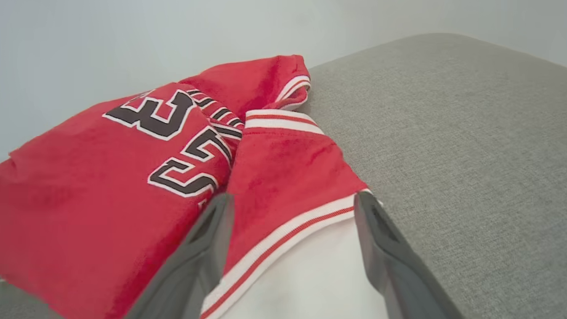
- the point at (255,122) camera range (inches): 9.0
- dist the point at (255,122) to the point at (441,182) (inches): 5.3
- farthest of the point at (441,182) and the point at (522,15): point at (522,15)
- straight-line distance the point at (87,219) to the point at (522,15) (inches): 32.1
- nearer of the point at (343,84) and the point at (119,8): point at (343,84)
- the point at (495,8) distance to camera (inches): 23.4
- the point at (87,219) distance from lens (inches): 7.5
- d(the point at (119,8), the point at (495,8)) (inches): 27.3
